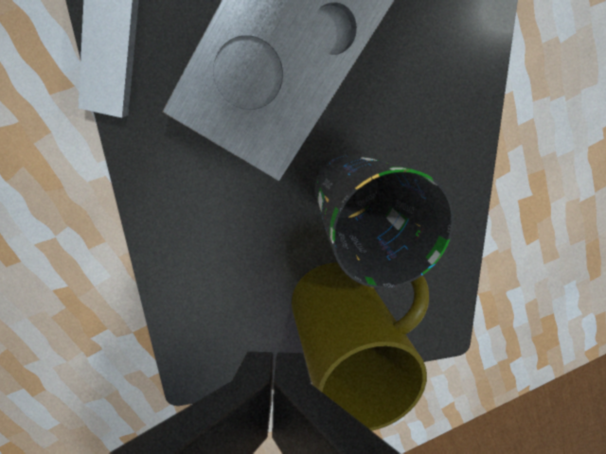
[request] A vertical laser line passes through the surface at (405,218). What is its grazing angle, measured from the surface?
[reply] Approx. 6 degrees
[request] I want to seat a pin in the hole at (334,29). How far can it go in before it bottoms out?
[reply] Approx. 0.4 inches
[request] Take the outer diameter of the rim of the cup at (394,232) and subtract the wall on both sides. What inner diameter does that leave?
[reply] Approx. 2.7 inches
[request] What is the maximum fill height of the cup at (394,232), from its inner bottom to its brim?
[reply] Approx. 3.6 inches
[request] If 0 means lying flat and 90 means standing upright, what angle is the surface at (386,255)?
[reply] Approx. 84 degrees
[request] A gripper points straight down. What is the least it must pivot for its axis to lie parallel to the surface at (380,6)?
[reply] Approx. 90 degrees
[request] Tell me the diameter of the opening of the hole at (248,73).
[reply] Approx. 1.6 inches
